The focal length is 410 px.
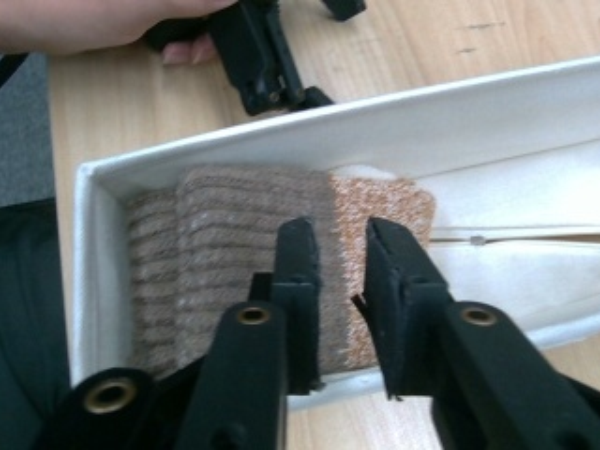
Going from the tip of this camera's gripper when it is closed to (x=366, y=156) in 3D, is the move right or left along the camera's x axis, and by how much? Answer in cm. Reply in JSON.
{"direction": "right", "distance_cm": 2.4}

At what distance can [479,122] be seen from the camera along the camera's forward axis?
20.6 cm

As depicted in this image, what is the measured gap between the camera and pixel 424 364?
8.0 cm

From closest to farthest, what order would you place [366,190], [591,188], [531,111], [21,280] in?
[366,190] → [531,111] → [591,188] → [21,280]

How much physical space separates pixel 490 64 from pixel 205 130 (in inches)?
8.39

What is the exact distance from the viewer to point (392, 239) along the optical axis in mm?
98

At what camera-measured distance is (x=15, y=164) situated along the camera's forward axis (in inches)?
35.35

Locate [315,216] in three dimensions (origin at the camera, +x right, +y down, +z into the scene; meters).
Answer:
(0.007, -0.004, 0.178)

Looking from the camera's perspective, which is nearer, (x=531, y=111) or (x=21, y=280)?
(x=531, y=111)

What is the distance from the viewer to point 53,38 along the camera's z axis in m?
0.22

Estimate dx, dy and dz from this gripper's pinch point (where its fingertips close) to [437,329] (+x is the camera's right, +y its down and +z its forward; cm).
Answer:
(1.5, 1.3, -3.8)

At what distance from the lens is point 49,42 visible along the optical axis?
22.4 centimetres

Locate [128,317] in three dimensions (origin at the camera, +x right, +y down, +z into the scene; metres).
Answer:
(-0.072, 0.039, 0.171)

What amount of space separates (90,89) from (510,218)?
0.945 ft

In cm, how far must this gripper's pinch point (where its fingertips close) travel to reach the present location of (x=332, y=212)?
7.0

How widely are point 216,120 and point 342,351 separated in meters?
0.18

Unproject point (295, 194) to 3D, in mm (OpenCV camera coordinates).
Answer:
(-2, -13, 177)

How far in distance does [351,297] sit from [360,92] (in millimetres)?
172

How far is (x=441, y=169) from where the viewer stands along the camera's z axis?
9.93 inches

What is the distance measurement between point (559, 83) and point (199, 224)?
0.18 m

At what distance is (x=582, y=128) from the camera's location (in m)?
0.24

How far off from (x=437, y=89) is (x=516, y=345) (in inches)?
5.25

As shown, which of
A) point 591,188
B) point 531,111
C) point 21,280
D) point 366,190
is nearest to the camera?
point 366,190

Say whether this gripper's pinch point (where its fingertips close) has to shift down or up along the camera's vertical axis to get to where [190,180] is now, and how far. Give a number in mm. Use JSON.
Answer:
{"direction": "up", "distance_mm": 24}

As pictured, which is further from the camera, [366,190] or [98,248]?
[366,190]

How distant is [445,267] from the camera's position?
0.24m

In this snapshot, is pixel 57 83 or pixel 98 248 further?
pixel 57 83
